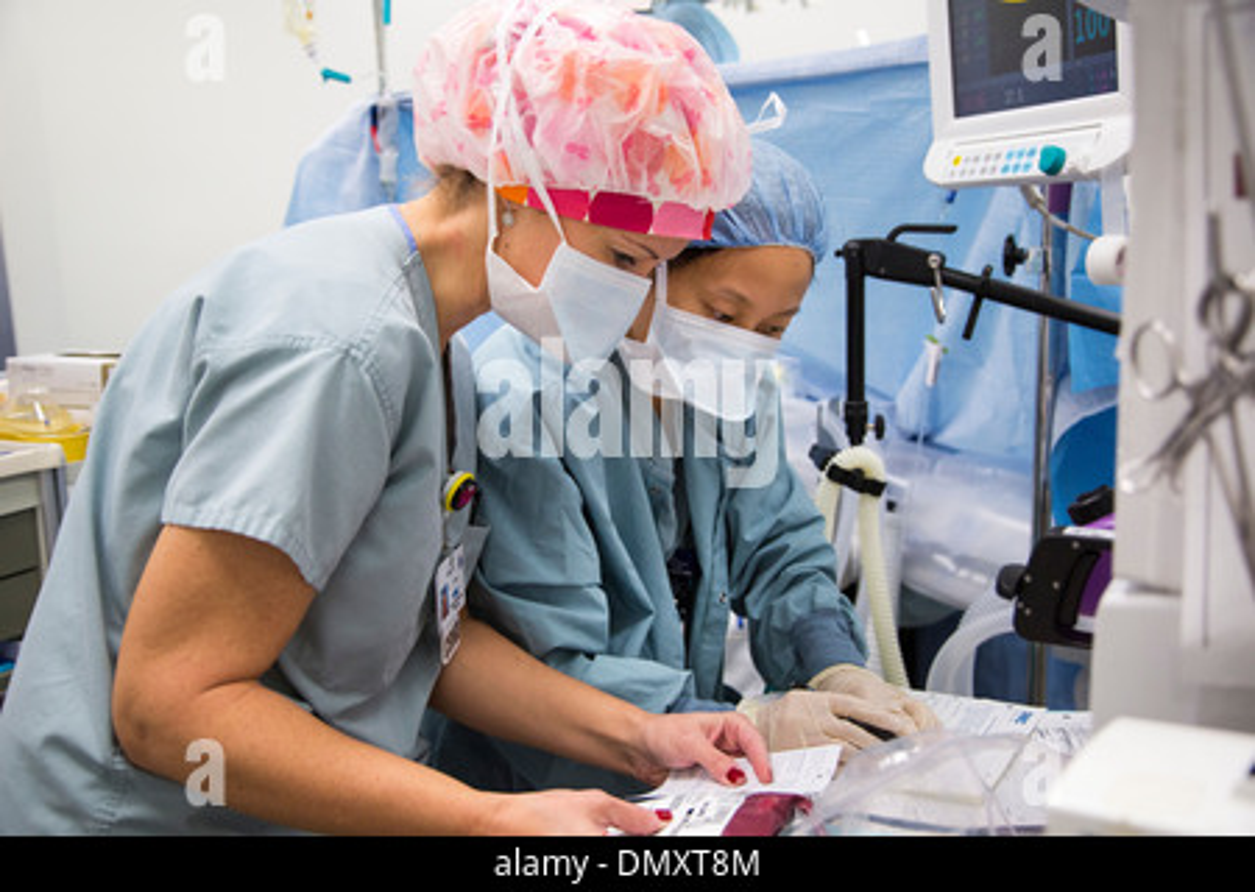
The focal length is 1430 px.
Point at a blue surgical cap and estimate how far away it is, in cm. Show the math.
Pixel: (773, 207)
Edges: (693, 246), (812, 182)
Span in the image = √((812 - 693)² + (246 - 182)²) = 135 px
Real span ≈ 14.3 cm
Depth = focal length × real span / span in the image = 1430 × 14.3 / 135 = 151.5 cm
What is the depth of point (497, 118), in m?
1.197
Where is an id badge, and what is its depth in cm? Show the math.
Pixel: (450, 600)
Edges: (447, 664), (453, 550)
Span in the image = √((453 - 447)² + (664 - 550)²) = 114 px
Real span ≈ 10.3 cm
Depth = focal length × real span / span in the image = 1430 × 10.3 / 114 = 129.2 cm
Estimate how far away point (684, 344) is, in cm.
147.8
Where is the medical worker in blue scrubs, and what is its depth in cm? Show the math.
Pixel: (670, 508)
Edges: (631, 787), (759, 140)
Span in the image = √((759 - 631)² + (787 - 140)²) = 660 px
Real span ≈ 68.6 cm
Depth = focal length × real span / span in the image = 1430 × 68.6 / 660 = 148.6 cm
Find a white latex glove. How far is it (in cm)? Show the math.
Pixel: (818, 720)
Edges: (737, 709), (910, 726)
Span in the image = √((910 - 737)² + (726 - 709)²) = 174 px
Real span ≈ 17.0 cm
Depth = focal length × real span / span in the image = 1430 × 17.0 / 174 = 139.7 cm
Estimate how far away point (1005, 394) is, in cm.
193.5
